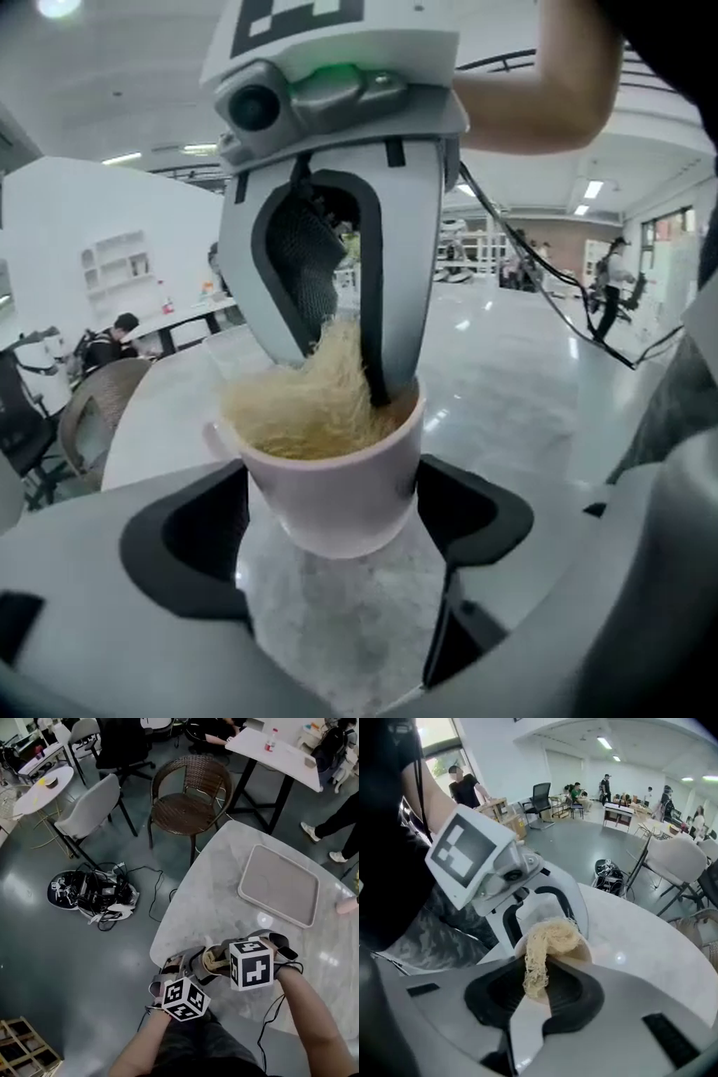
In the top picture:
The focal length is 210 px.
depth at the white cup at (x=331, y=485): 54 mm.
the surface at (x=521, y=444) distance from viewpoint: 146 mm.
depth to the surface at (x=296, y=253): 100 mm.
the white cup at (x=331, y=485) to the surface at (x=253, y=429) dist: 30 mm.
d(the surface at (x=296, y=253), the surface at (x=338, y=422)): 87 mm.
